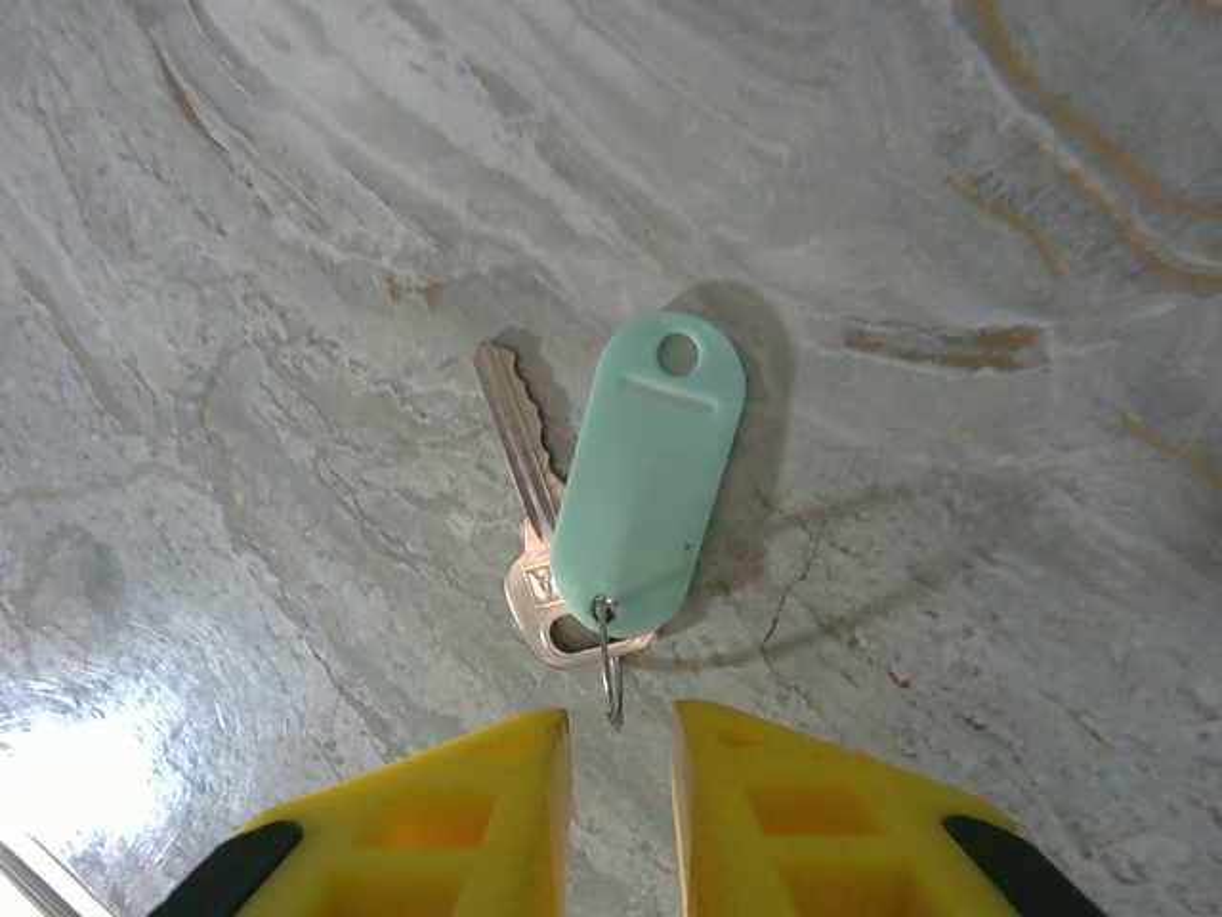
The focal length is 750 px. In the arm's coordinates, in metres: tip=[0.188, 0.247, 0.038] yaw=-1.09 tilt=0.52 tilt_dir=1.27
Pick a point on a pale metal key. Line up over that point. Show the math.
Pale metal key: at (531, 597)
Where the gripper would land: (677, 676)
Gap right in the image ~ -0.024 m
Gap up in the image ~ 0.011 m
Image right, in the arm's axes = (cos(yaw), sin(yaw)) = (cos(-1.09), sin(-1.09)) = (0.462, -0.887)
Image up, in the arm's axes = (-sin(yaw), cos(yaw)) = (0.887, 0.462)
Move = gap right * image right + gap up * image up = -0.024 * (0.462, -0.887) + 0.011 * (0.887, 0.462) = (-0.001, 0.026) m
New position = tip + move = (0.188, 0.247) + (-0.001, 0.026) = (0.187, 0.273) m
Distance to move = sqrt((-0.001)**2 + 0.026**2) = 0.026 m
Lined up before the move (within 0.02 m)? 0.026 >= 0.02, so no
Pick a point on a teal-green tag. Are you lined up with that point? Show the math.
Teal-green tag: at (669, 392)
Where the gripper would land: (677, 676)
Gap right in the image ~ 0.000 m
Gap up in the image ~ 0.044 m
Image right, in the arm's axes = (cos(yaw), sin(yaw)) = (cos(-1.09), sin(-1.09)) = (0.462, -0.887)
Image up, in the arm's axes = (-sin(yaw), cos(yaw)) = (0.887, 0.462)
Move = gap right * image right + gap up * image up = 0.000 * (0.462, -0.887) + 0.044 * (0.887, 0.462) = (0.039, 0.020) m
New position = tip + move = (0.188, 0.247) + (0.039, 0.020) = (0.227, 0.267) m
Distance to move = sqrt(0.039**2 + 0.020**2) = 0.044 m
Lined up (within 0.02 m)? 0.044 >= 0.02, so no
